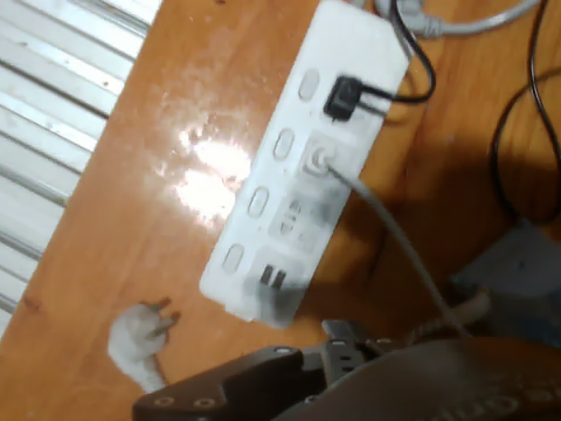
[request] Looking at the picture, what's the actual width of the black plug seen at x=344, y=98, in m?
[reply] 0.019 meters
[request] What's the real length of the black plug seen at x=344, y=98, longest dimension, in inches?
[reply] 1.2 inches
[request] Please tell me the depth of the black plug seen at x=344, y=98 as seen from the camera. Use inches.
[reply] 13.1 inches
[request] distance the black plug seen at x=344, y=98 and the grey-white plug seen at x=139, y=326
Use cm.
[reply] 20.7 centimeters
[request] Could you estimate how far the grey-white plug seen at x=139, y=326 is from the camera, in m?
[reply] 0.369 meters
